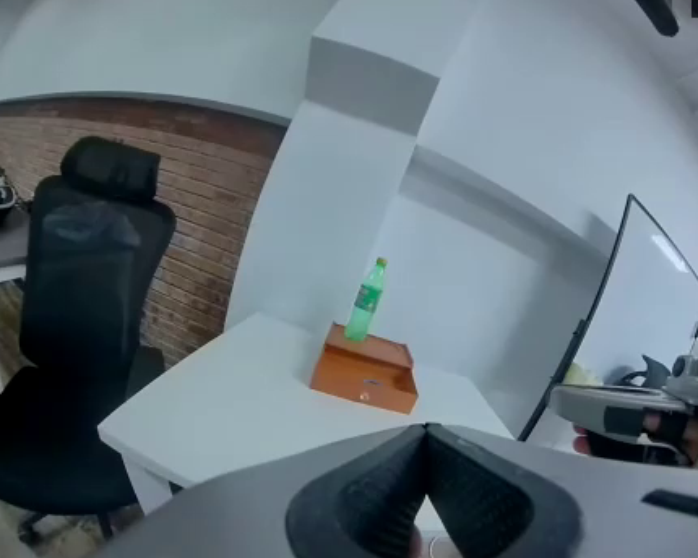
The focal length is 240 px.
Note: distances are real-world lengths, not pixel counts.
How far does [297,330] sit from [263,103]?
83.2 cm

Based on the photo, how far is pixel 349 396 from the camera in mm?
501

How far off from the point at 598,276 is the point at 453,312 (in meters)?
0.851

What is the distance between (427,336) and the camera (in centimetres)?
98.1

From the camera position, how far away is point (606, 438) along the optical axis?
0.300 ft

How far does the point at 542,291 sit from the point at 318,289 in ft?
3.245

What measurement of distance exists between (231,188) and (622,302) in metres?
1.687

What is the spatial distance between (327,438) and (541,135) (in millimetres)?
1188

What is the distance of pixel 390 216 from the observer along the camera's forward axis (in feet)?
3.112

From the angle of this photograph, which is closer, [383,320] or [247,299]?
[247,299]

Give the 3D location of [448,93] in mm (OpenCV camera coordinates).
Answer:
(310, -680, 728)

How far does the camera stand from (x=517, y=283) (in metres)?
0.914

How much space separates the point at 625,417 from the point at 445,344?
953 mm

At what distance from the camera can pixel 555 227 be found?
0.792 meters

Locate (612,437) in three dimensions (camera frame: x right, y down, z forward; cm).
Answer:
(17.3, 10.8, 8.2)

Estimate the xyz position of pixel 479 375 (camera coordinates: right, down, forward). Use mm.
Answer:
(602, 458, 979)

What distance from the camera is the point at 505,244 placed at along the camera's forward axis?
90.2 cm

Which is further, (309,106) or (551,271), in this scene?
(551,271)

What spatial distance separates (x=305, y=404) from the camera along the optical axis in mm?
454

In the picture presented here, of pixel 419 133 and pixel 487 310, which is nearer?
pixel 419 133

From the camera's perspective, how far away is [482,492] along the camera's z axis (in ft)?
0.162
